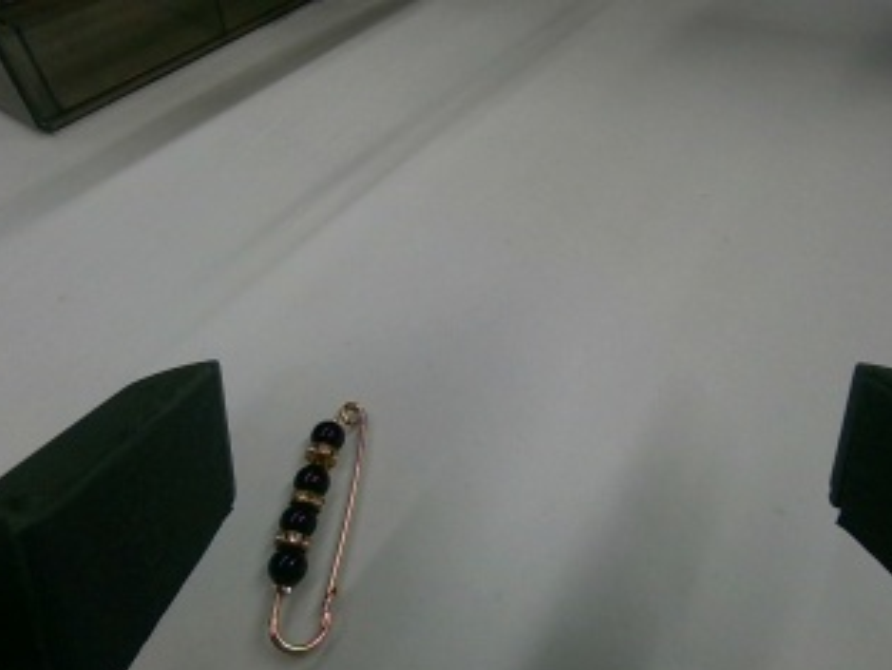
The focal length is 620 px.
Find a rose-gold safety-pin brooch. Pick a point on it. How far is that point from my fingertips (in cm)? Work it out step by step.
Where the fingertips would meet: at (528, 383), depth ≈ 11.4 cm
Rose-gold safety-pin brooch: at (297, 523), depth ≈ 12.9 cm
Forward = object depth - fingertip depth = 12.9 - 11.4 = 1.5 cm
Right of the fingertips ≈ -4.7 cm
Down from the fingertips ≈ 3.0 cm
Straight-line distance = √(forward² + right² + down²) = √(1.5² + (-4.7)² + 3.0²) = 5.8 cm
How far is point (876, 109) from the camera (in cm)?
25.7
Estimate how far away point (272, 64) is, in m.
0.24
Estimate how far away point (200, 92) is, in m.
0.23
